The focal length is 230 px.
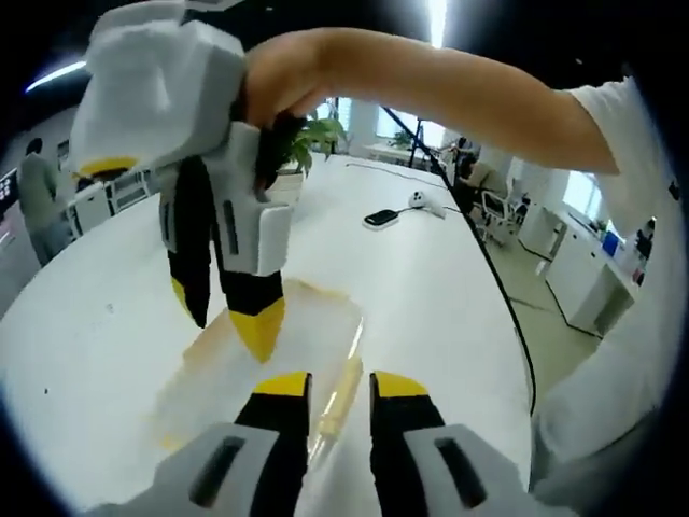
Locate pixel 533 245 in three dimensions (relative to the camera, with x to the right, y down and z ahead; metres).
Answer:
(2.657, -0.307, 2.290)

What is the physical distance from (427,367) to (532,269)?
2.978 meters

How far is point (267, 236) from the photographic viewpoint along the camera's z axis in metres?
0.092

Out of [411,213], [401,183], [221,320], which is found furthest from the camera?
[401,183]

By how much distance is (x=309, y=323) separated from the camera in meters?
0.263

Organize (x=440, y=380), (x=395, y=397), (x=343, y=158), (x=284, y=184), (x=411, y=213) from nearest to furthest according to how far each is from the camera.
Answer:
(x=395, y=397) < (x=440, y=380) < (x=284, y=184) < (x=411, y=213) < (x=343, y=158)

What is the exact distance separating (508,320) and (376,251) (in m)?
0.269

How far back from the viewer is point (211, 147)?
0.228ft

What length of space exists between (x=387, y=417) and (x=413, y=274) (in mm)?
317

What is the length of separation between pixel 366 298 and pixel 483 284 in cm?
23.4

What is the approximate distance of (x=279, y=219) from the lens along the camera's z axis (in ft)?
0.312

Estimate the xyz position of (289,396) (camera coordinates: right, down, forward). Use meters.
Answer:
(-0.020, 0.051, 0.077)

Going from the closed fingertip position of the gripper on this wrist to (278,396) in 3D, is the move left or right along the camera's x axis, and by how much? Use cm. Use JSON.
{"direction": "left", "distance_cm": 2.2}

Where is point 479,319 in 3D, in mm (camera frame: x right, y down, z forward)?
(206, 77, 286)

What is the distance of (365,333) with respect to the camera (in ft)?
0.847

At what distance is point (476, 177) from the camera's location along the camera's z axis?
1985 millimetres

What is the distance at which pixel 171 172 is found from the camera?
93 millimetres

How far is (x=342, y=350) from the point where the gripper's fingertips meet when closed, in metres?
0.118

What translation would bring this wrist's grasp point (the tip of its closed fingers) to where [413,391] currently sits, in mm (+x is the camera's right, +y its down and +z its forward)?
(36, 6, -35)

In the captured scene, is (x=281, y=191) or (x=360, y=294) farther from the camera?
(x=281, y=191)

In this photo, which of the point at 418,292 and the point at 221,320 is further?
the point at 418,292

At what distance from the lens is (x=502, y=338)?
25.5 centimetres

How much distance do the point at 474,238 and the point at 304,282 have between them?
466 mm

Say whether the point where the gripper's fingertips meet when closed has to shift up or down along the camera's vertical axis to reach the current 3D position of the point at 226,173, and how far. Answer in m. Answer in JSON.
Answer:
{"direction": "up", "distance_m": 0.089}

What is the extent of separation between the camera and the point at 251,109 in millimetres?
76

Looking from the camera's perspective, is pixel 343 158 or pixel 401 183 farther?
pixel 343 158

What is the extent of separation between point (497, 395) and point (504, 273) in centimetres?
236.6
